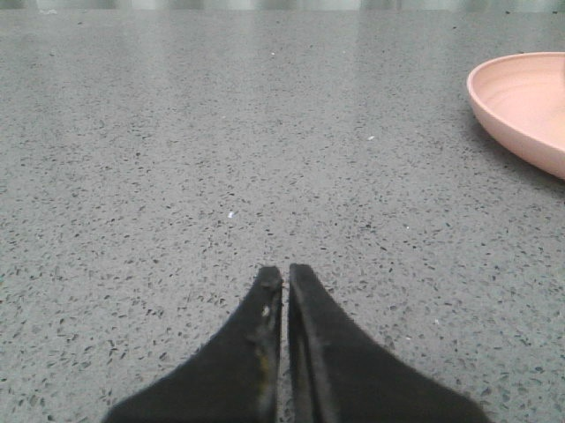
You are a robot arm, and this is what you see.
Straight-line distance, gripper fingertips to the bowl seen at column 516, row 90?

306 mm

